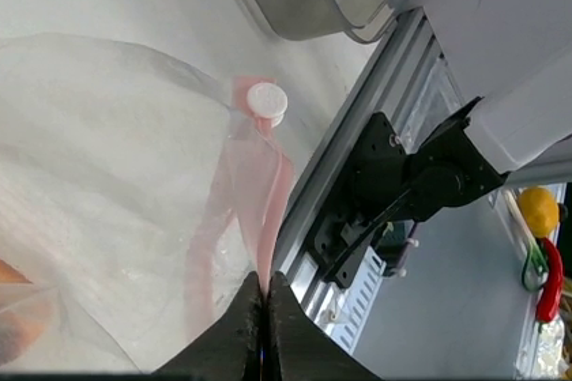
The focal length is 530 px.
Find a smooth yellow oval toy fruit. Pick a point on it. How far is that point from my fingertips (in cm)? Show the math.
Where the fingertips would meet: at (263, 283), depth ~ 14.9 cm
Smooth yellow oval toy fruit: at (539, 208), depth ~ 85.8 cm
Ahead = object depth - fingertip depth = 85.8 - 14.9 = 70.9 cm
Right of the fingertips ~ 43.9 cm
Down from the fingertips ~ -3.7 cm
Total distance = sqrt(ahead**2 + right**2 + down**2) = sqrt(70.9**2 + 43.9**2 + (-3.7)**2) = 83.5 cm
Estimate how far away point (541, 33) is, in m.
0.662
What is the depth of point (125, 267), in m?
0.349
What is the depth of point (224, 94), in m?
0.419
